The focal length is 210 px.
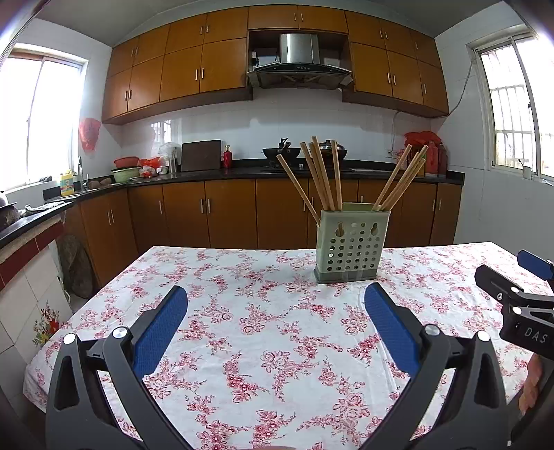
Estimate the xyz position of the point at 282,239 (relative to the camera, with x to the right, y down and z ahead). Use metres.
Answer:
(0.048, 0.112, 1.622)

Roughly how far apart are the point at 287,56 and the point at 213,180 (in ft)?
4.147

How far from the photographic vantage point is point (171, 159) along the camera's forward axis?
1.906 m

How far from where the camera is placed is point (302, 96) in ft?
5.931

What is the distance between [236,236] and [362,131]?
158.3 cm

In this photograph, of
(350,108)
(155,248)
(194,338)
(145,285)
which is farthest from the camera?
(350,108)

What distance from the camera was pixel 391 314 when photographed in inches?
3.13

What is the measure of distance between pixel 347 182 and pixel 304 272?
1220 mm

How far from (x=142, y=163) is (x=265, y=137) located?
131.3 centimetres

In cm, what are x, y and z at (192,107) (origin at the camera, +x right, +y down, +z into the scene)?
(-86.5, -121.7, 184.5)

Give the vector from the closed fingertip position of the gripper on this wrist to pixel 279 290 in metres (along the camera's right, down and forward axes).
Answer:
(0.006, 0.083, 0.242)

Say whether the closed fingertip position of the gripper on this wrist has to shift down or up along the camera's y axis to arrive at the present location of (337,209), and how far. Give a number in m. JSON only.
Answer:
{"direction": "up", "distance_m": 0.061}

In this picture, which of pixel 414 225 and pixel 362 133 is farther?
pixel 362 133

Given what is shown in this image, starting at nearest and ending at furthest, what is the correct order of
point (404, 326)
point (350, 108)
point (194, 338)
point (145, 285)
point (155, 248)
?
point (404, 326)
point (194, 338)
point (145, 285)
point (155, 248)
point (350, 108)

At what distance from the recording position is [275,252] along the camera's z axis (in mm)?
517

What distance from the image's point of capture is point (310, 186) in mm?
1500

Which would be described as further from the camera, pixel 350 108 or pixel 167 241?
pixel 350 108

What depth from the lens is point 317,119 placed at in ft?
6.146

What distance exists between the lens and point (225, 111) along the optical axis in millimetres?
1863

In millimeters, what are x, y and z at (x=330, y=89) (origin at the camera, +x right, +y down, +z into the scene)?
(533, -1346, 1762)

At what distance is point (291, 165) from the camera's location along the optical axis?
1.698 meters

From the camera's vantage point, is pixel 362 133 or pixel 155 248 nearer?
pixel 155 248

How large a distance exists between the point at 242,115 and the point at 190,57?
80.1 cm

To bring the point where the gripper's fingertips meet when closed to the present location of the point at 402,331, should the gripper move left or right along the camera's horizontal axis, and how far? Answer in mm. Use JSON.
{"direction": "right", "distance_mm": 51}

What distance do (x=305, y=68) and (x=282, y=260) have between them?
1.590 meters

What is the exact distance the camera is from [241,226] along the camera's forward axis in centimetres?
159.3

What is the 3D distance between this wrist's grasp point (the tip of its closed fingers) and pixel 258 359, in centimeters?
16.1
